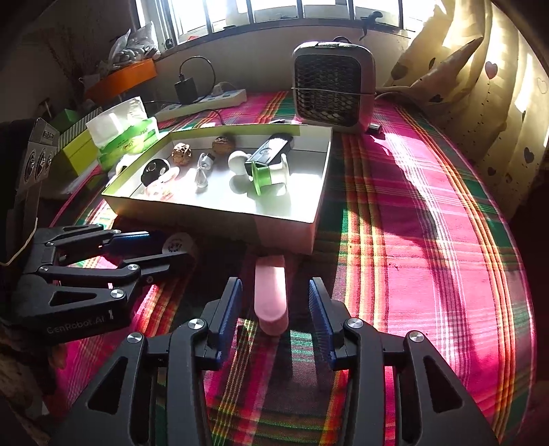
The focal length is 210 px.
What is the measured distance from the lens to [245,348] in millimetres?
114

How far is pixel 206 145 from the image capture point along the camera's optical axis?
0.895 feet

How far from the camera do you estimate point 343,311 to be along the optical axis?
86 mm

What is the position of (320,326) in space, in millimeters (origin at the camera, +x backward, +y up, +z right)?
(-86, -43, 22)

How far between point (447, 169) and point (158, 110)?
0.807 meters

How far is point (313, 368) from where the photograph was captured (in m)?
0.101

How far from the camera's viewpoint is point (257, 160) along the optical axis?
0.655ft

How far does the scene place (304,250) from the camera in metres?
0.147

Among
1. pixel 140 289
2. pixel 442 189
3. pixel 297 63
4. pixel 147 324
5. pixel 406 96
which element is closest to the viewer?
pixel 140 289

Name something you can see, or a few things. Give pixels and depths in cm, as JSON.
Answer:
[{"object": "pink tube", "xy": [271, 295], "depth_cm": 10.6}]

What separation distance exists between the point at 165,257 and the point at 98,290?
0.177 feet

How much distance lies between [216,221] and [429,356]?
0.150 metres

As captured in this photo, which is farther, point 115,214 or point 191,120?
point 191,120

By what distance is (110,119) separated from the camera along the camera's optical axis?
27.1cm

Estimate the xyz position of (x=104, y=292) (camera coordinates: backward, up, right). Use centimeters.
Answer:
(-7.4, -3.0, -8.0)

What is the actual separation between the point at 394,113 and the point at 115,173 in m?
0.548

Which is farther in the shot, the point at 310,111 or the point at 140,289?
the point at 310,111

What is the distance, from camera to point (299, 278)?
0.460 ft
